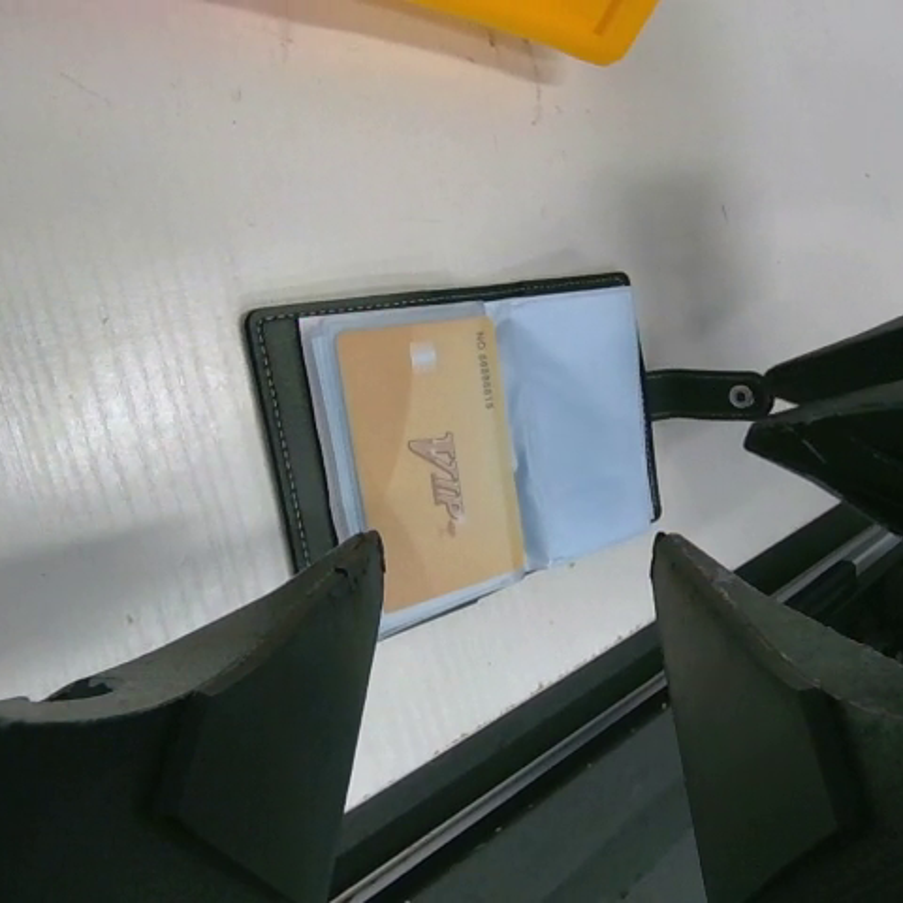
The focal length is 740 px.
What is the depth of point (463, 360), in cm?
23.4
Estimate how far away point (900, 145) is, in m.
0.460
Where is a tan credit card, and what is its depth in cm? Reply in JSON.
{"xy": [420, 380], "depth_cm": 22.4}
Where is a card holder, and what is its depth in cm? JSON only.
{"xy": [275, 337], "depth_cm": 19.9}
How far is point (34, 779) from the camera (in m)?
0.048
